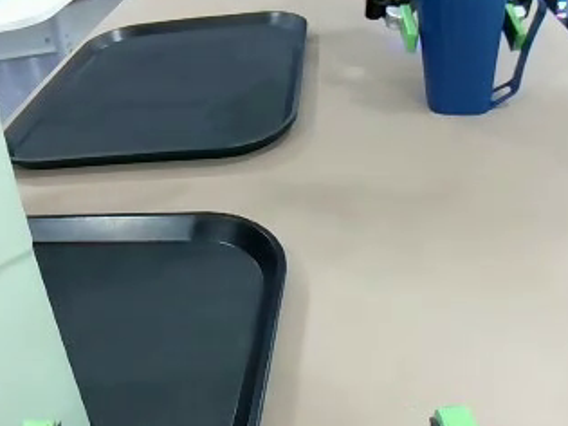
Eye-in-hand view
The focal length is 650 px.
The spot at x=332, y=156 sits 484mm from the camera.
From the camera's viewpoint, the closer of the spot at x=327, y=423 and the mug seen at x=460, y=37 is the spot at x=327, y=423.
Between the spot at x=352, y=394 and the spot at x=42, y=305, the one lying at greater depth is the spot at x=352, y=394.
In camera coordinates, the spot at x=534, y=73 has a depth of 598mm.
